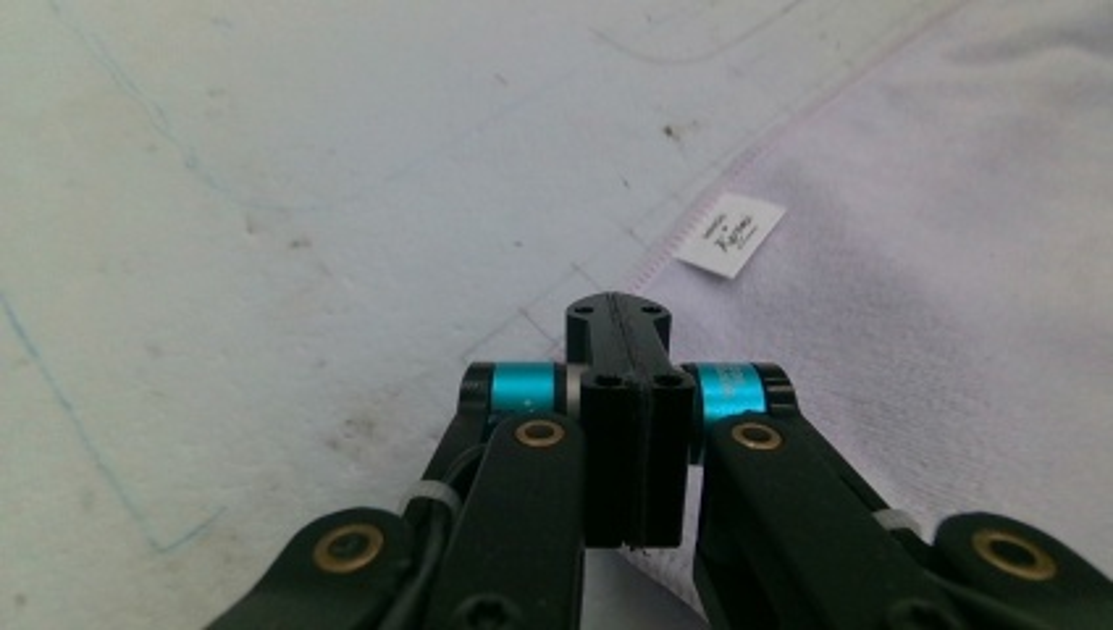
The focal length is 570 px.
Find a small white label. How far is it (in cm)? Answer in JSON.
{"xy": [733, 234], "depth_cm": 16.2}
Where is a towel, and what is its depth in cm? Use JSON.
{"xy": [948, 263], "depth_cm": 16.4}
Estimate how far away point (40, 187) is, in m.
0.150
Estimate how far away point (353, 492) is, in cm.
12.0
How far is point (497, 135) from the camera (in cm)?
17.2
